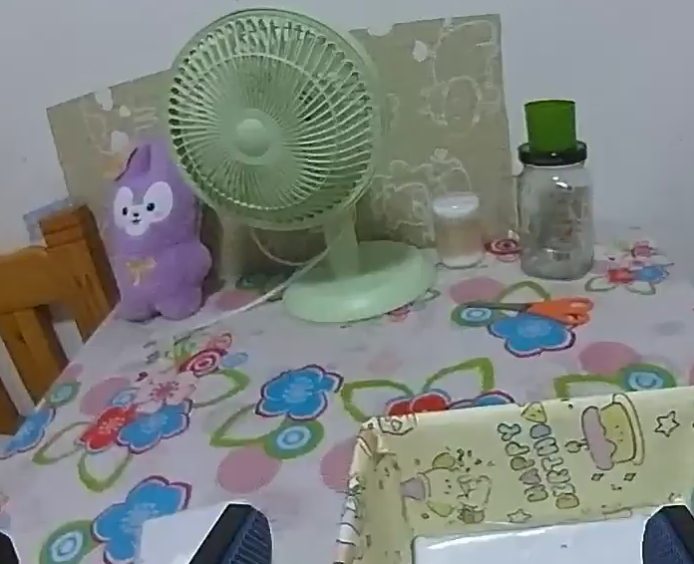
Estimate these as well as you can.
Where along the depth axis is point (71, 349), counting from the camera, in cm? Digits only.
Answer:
91.2
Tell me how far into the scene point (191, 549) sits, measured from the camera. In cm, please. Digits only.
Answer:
35.0
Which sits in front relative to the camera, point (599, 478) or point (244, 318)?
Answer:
point (599, 478)
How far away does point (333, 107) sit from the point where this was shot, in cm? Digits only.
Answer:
51.1
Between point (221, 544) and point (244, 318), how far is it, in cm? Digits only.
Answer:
61.5
